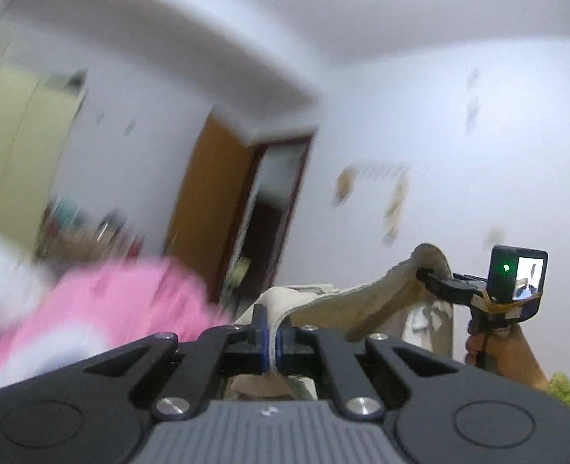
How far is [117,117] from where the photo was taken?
2.307m

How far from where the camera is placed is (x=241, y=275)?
3.061m

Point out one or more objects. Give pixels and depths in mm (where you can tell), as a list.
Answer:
- doorway (265, 217): 2941 mm
- beige garment (334, 308)
- pink cloth (114, 312): 747 mm

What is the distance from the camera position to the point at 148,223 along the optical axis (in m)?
2.606

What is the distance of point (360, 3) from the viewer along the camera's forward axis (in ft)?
5.790

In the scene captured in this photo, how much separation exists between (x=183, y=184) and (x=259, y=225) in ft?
2.716

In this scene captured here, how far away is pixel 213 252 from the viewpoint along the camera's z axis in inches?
115.69

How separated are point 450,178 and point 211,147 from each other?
1.875 metres

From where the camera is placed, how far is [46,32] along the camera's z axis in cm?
172.4

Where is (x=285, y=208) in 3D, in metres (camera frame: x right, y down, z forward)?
(0.007, -0.187, 2.615)

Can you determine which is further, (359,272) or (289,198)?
(289,198)

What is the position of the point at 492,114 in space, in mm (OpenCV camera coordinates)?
(1192, -666, 1471)

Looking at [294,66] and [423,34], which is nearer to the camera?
[423,34]

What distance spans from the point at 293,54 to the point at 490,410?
108.02 inches

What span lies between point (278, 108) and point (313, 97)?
1.796 ft

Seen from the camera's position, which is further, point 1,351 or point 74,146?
point 74,146

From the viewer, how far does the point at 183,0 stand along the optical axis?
1704mm

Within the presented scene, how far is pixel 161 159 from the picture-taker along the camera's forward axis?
102.61 inches
